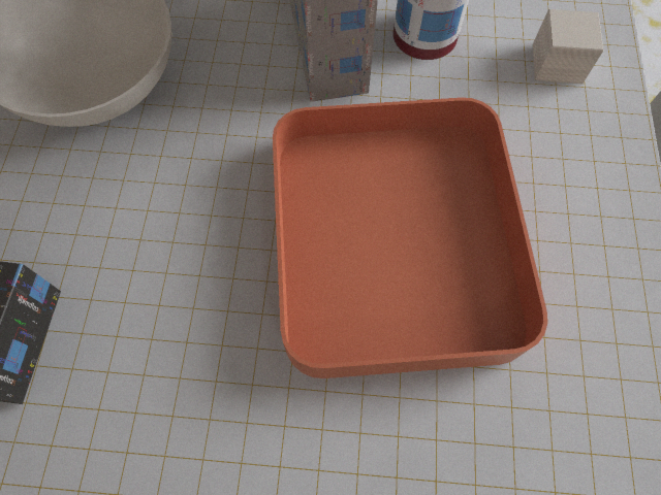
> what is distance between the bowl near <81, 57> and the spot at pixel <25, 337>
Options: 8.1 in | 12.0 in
12.0 in
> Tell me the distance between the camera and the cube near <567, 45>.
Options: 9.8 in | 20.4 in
20.4 in
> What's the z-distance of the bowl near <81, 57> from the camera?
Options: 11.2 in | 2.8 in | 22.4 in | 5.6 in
22.4 in
